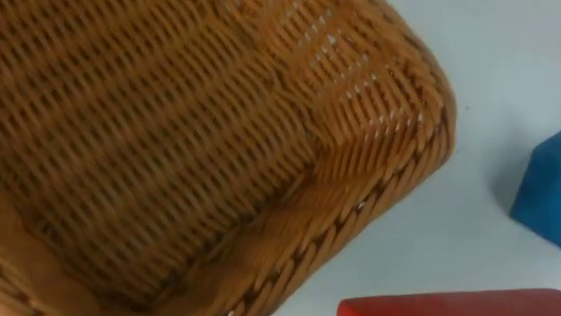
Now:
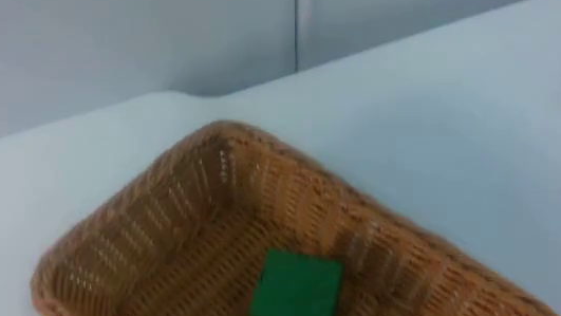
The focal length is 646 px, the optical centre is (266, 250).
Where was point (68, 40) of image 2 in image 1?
out of view
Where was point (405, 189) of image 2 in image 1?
out of view
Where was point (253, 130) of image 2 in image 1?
out of view
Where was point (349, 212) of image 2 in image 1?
out of view
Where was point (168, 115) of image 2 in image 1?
out of view
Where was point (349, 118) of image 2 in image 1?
out of view
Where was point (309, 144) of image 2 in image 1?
out of view
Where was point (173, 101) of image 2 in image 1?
out of view
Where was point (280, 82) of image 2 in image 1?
out of view
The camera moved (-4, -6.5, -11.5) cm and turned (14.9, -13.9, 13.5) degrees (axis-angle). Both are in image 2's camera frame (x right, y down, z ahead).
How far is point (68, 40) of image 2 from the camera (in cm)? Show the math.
Same point in image 1: out of view, so can't triangulate
Depth by eye ≈ 49.5 cm
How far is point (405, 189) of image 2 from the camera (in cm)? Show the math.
Same point in image 1: out of view, so can't triangulate
Depth by eye ≈ 50.6 cm
